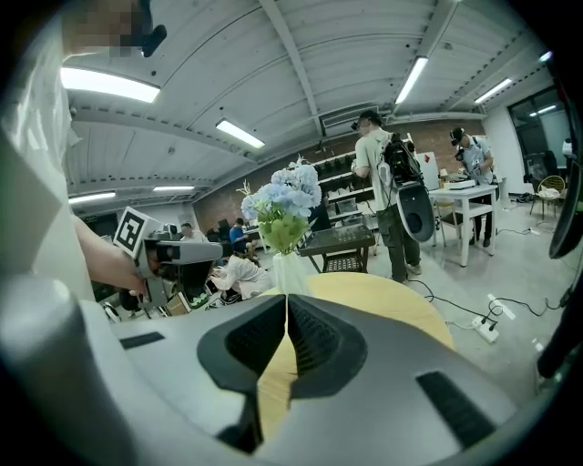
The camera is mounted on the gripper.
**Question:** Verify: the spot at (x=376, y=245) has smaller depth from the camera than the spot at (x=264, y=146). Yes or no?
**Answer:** Yes.

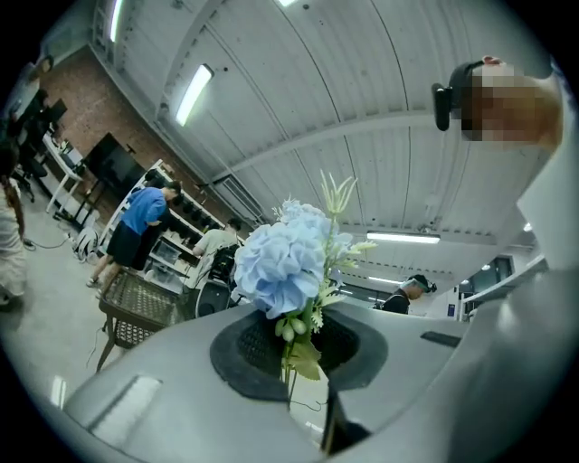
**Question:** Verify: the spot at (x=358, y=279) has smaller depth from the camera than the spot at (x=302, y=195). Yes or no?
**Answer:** No.

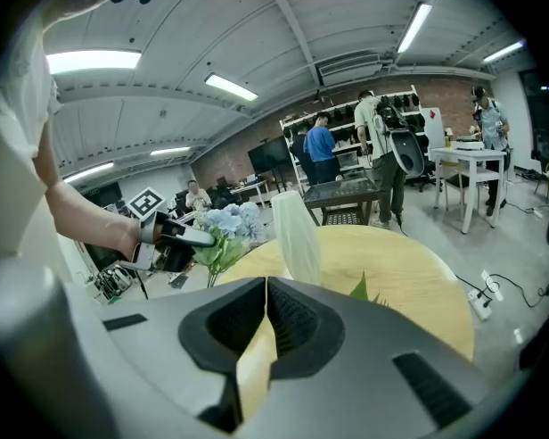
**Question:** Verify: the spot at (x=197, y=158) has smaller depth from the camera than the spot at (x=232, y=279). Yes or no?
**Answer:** No.

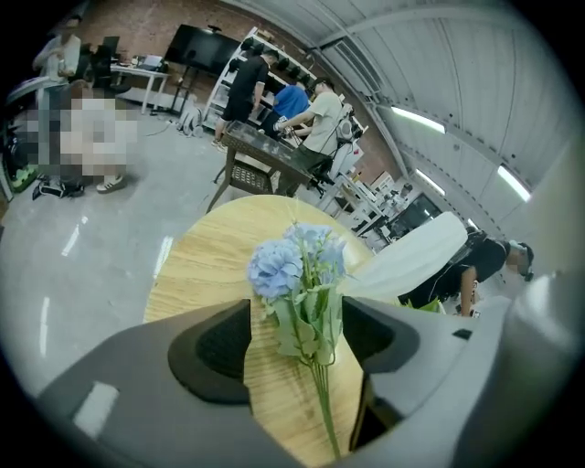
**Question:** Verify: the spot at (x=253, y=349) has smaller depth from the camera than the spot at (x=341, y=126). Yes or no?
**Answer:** Yes.

